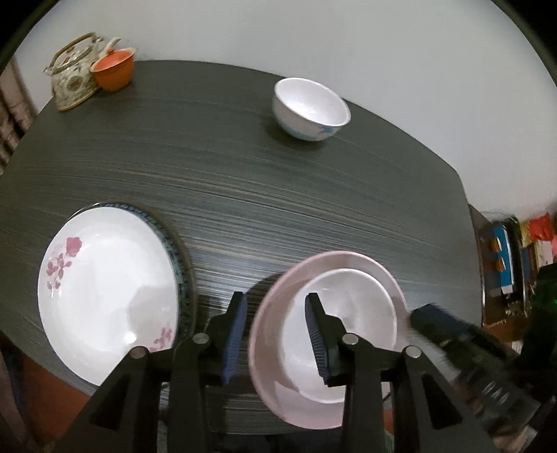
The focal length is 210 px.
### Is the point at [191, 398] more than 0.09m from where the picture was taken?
no

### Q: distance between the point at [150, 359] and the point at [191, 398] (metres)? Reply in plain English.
Just about 0.027m.

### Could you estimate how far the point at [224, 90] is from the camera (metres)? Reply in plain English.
Roughly 0.266m.

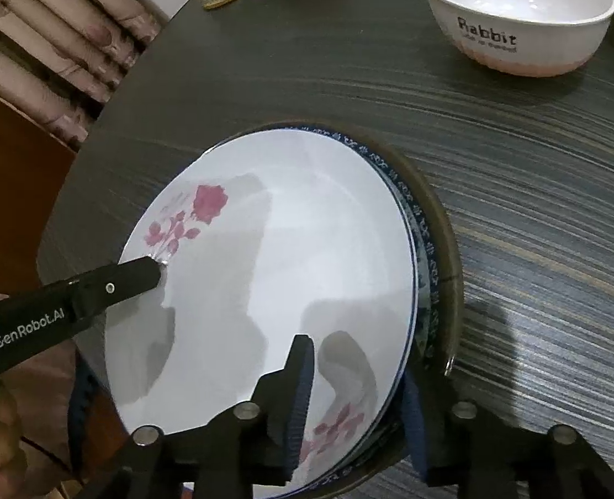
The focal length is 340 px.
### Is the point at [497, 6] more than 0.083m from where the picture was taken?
yes

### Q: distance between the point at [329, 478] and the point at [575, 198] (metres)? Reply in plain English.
Just about 0.166m.

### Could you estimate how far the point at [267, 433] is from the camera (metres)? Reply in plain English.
Roughly 0.075m.

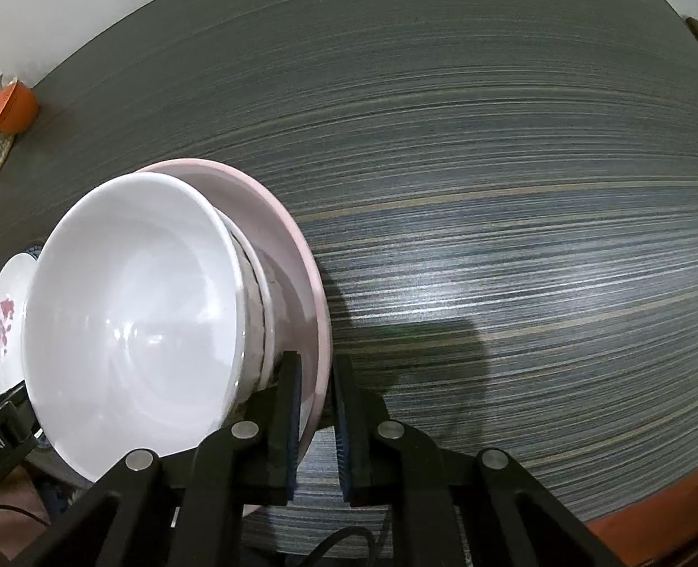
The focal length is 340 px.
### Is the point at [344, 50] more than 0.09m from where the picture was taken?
yes

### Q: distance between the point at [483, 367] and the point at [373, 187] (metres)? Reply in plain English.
Just about 0.114m.

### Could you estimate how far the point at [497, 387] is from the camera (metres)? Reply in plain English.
Roughly 0.161m.

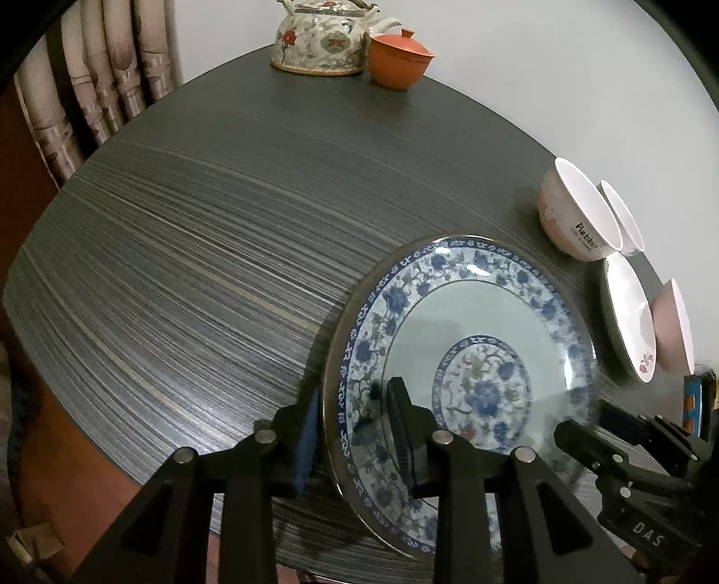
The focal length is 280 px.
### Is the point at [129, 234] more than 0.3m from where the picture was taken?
no

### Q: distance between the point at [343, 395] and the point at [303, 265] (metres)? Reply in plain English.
Just about 0.081m.

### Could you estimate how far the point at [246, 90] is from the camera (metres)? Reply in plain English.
Roughly 0.220m.

